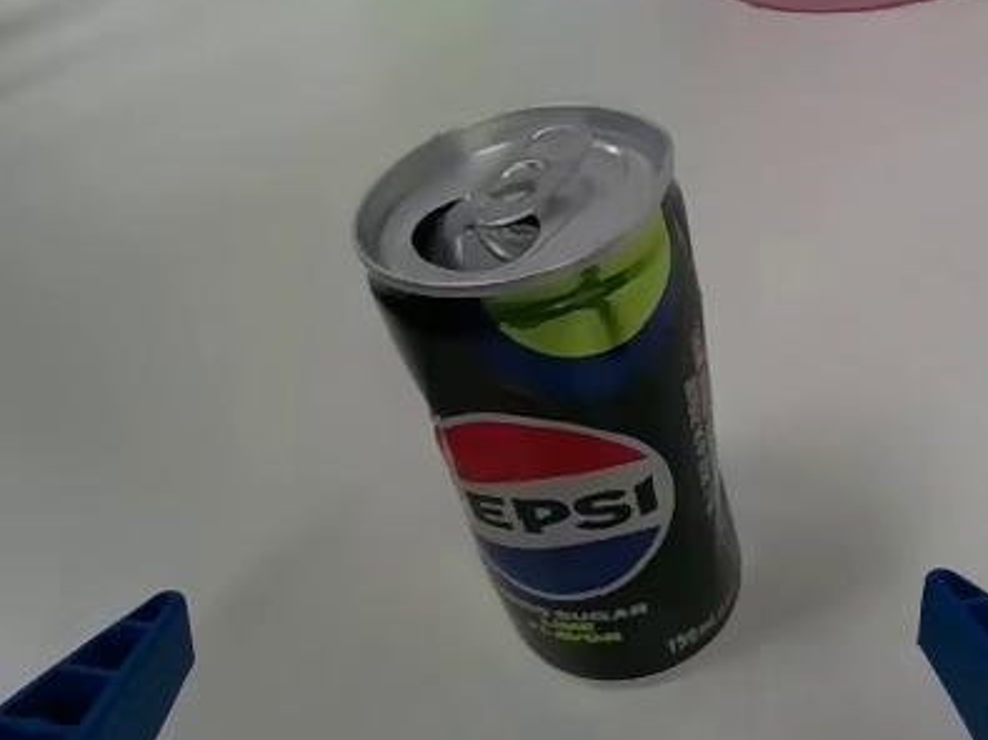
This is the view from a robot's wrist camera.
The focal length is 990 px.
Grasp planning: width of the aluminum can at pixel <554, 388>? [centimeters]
4.6 cm.

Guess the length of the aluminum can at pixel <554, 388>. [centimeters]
11.1 cm.

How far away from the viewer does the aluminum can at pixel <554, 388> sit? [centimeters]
14.8 cm.

